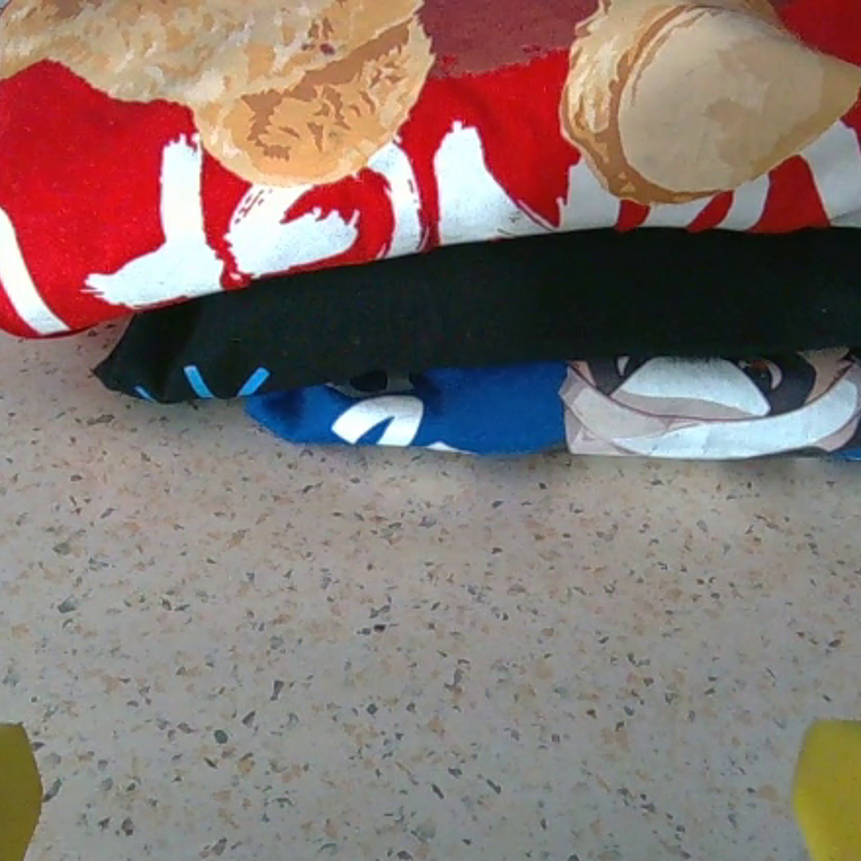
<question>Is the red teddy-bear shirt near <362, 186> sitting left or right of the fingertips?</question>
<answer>left</answer>
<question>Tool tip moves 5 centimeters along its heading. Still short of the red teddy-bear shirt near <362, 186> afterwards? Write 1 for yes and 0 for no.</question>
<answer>1</answer>
